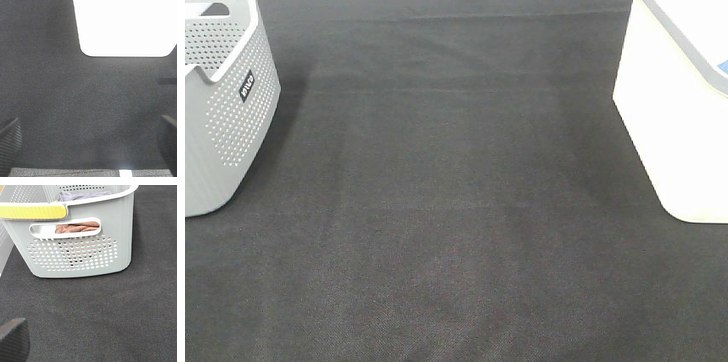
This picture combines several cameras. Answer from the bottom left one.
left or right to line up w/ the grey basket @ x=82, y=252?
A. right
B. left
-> B.
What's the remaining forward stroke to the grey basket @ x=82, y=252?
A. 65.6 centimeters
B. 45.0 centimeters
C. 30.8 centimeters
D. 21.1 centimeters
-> C.
